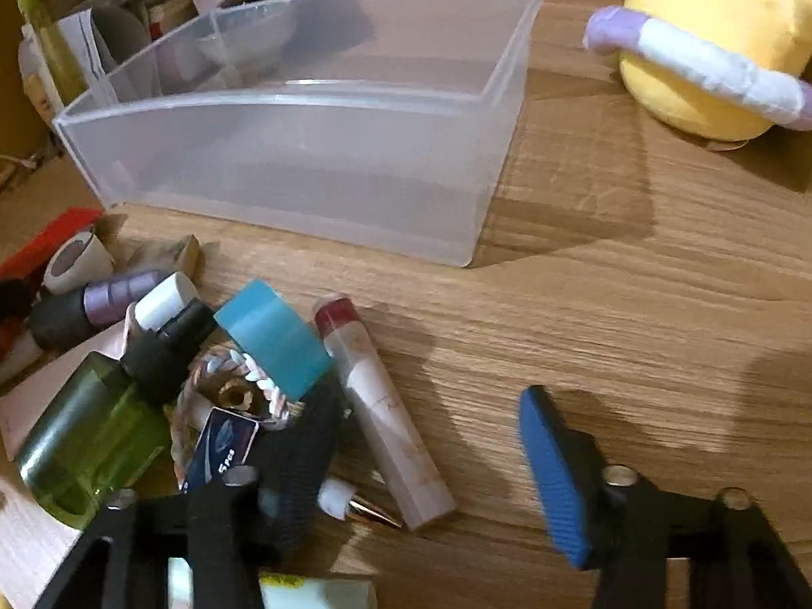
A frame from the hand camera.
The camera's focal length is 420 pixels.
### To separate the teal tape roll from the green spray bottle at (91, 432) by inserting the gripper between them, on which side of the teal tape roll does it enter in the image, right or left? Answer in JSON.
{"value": "left"}

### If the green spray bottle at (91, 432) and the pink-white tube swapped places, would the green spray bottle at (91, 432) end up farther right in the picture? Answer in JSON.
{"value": "yes"}

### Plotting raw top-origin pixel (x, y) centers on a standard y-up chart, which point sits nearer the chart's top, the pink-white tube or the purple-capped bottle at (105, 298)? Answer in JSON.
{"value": "the pink-white tube"}

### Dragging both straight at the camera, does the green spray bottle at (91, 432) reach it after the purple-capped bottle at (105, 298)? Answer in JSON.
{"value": "no"}

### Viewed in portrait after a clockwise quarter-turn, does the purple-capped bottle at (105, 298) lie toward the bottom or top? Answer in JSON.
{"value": "top"}

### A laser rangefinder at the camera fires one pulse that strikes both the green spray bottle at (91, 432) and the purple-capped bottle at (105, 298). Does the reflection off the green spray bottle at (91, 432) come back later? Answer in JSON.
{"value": "no"}

